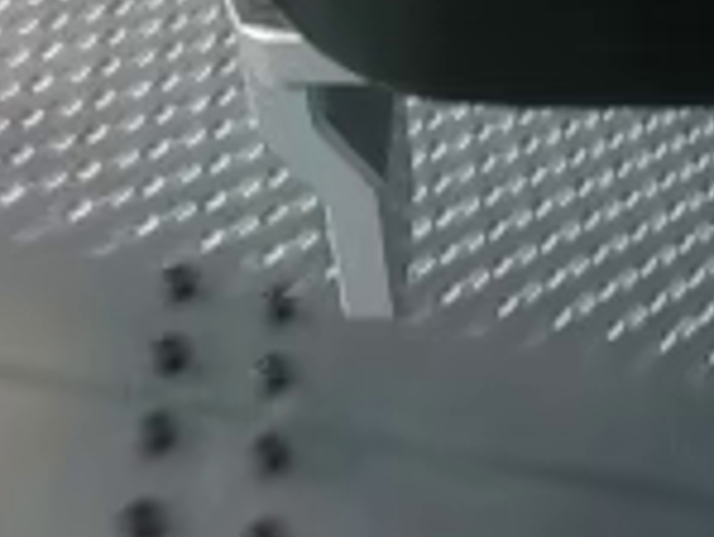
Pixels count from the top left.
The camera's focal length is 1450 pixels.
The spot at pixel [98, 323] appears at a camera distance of 421 millimetres.
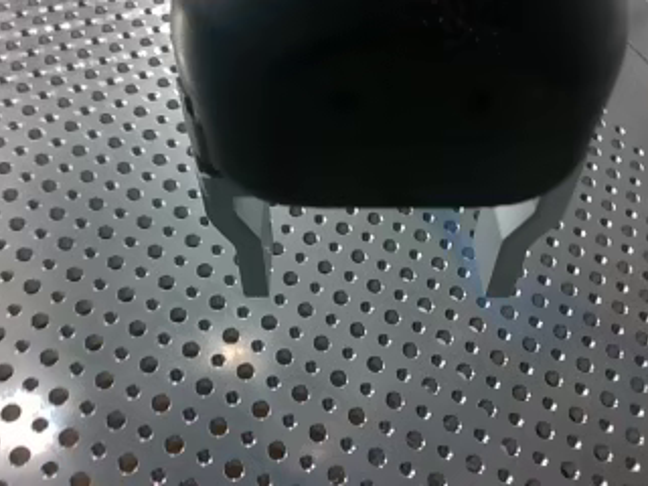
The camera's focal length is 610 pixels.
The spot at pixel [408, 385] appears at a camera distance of 293 millimetres.
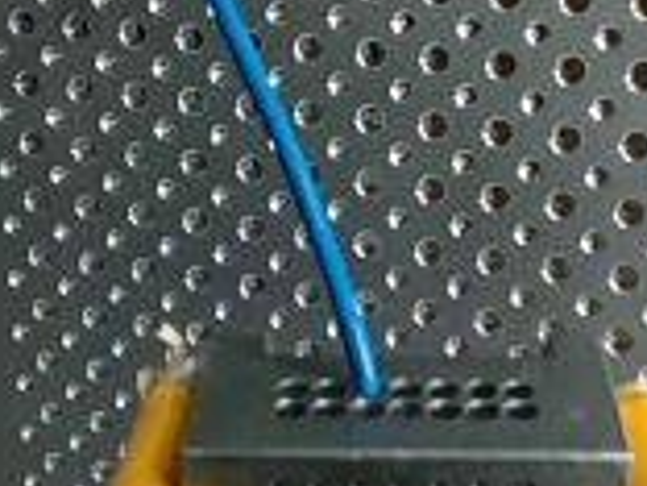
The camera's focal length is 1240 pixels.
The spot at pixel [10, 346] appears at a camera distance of 442 millimetres.
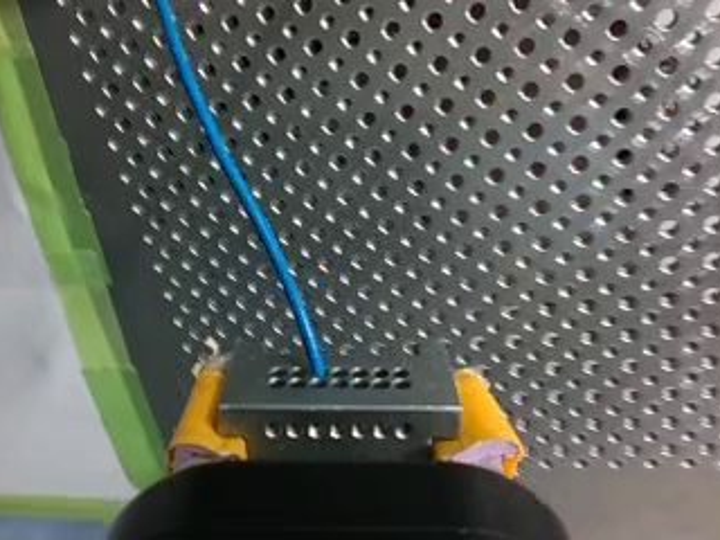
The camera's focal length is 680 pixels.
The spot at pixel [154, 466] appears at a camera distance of 507 millimetres.
